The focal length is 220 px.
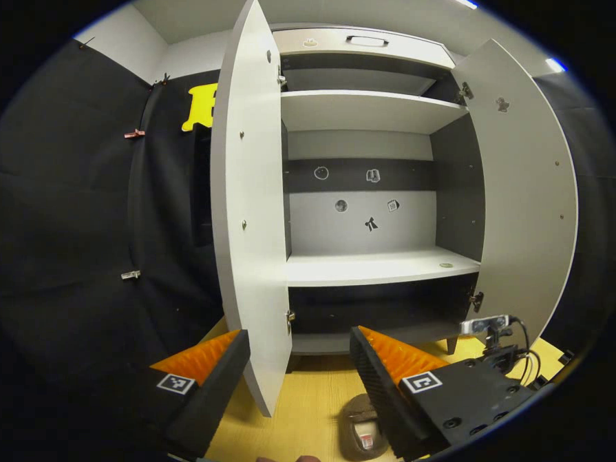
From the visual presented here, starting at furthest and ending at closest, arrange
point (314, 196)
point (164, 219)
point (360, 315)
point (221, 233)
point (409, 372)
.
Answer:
point (164, 219) > point (314, 196) > point (360, 315) > point (221, 233) > point (409, 372)

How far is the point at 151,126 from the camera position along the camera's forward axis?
2.414 feet

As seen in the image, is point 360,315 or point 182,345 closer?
point 360,315

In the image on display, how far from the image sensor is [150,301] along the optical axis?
0.782 meters

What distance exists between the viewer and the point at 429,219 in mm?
676

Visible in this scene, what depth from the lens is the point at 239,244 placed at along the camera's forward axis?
0.190m

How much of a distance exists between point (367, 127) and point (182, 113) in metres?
0.831

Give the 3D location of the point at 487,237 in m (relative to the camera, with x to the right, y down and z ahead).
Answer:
(0.406, 0.020, 0.374)

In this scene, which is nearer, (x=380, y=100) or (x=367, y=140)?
(x=380, y=100)

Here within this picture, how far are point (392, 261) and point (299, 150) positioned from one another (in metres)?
0.465

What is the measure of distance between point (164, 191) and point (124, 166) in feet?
0.788

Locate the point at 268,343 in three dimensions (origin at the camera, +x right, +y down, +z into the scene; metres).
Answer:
(-0.052, 0.172, 0.258)

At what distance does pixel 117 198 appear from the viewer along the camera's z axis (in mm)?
640

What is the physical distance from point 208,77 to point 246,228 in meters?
1.120

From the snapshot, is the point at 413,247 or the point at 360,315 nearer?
the point at 360,315

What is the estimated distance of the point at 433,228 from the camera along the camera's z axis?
67.9 cm

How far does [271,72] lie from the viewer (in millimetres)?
290

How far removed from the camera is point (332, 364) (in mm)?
498

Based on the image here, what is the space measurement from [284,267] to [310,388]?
361mm

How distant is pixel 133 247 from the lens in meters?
0.728

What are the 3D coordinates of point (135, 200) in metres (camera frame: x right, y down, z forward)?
(-0.742, -0.146, 0.730)

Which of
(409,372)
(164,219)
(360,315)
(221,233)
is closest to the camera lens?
(409,372)

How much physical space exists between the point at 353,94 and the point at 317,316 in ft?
2.140
